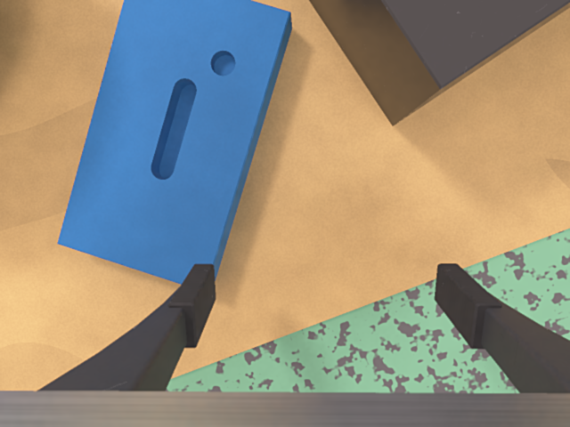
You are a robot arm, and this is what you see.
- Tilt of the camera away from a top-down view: 5°
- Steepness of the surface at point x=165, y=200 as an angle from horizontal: 0°
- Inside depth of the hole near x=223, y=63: 0.2 inches
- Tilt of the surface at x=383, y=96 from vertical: 0°
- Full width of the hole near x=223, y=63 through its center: 0.4 inches
